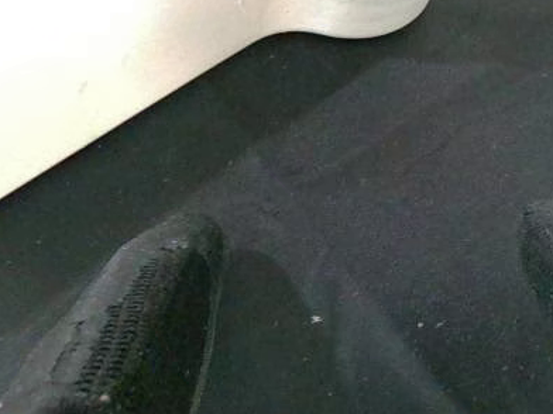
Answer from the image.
**Find which of point (453, 240) and point (147, 259) lies farther from the camera.**
point (453, 240)

**How much distance separates the camera from point (390, 95)?**
14.6 centimetres

**What's the depth of point (318, 295) in this frame?**
12.3 centimetres

**What's the z-distance of point (439, 293) from the camera?**
12.4 centimetres

**Point (356, 386) is how far from the camera?**
11.6 centimetres

**Give the depth of point (35, 196) relative to the camera.**
13.0 centimetres

**distance from point (390, 95) to point (439, 293)?**
5.4 centimetres

